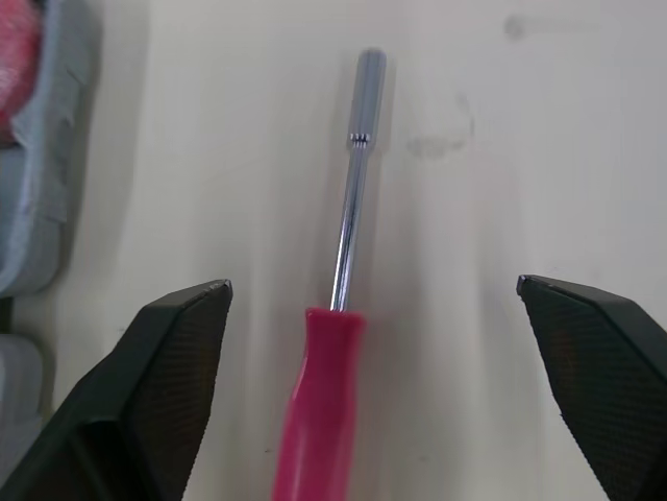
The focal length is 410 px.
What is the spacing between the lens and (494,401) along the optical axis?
125 mm

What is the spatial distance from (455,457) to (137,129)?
0.518 ft

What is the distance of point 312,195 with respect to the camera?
0.470 ft

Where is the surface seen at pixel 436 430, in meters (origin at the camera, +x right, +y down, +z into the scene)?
(0.032, 0.055, 0.126)

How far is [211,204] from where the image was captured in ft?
0.482

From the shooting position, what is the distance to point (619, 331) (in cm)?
6.6

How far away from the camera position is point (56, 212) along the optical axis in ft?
0.440

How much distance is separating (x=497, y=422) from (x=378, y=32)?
0.470ft

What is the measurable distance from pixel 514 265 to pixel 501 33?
3.47 inches

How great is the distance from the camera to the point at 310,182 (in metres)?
0.144

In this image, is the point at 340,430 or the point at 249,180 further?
the point at 249,180

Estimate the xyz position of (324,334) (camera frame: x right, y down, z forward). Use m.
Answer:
(-0.003, 0.023, 0.118)

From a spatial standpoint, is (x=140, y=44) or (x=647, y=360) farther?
(x=140, y=44)

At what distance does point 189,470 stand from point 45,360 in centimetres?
9.7

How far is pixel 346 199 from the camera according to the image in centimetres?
13.6

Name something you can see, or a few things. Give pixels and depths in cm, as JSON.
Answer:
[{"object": "pink-handled screwdriver", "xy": [324, 376], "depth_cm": 11.6}]

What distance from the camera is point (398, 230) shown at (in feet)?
0.451

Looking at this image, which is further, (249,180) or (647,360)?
(249,180)
